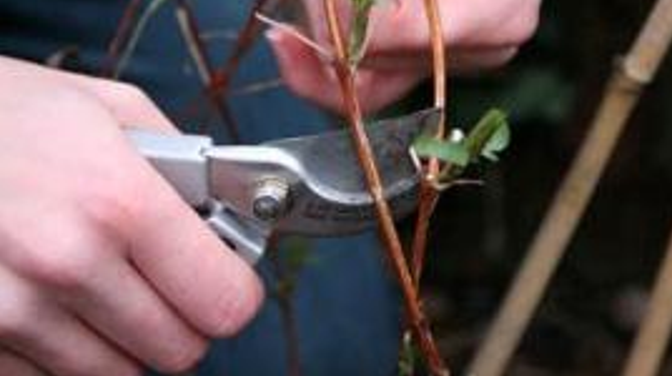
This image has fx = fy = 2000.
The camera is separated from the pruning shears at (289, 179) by 62 cm.
